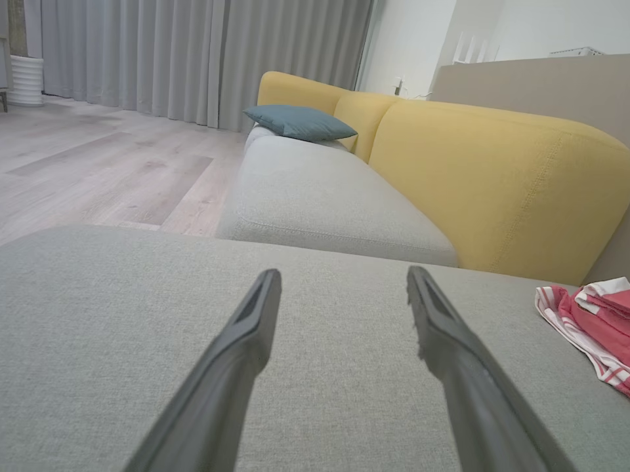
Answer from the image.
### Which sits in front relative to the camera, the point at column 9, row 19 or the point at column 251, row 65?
point at column 9, row 19

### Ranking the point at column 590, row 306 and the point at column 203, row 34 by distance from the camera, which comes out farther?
point at column 203, row 34

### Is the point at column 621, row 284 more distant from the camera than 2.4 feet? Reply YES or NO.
NO

